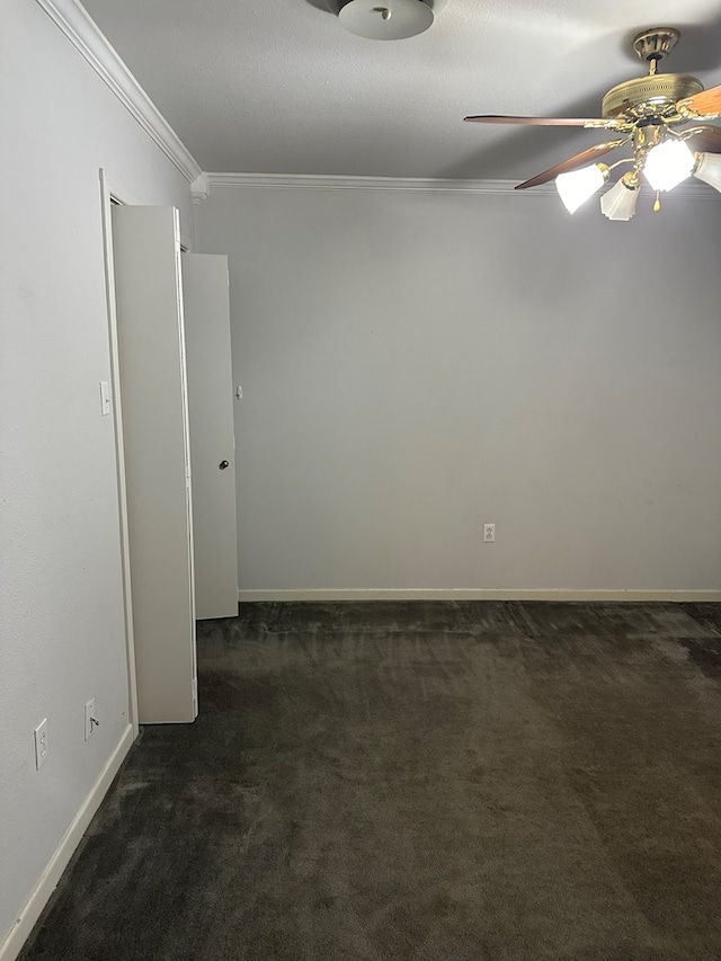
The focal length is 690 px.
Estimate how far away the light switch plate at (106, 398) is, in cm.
241.4
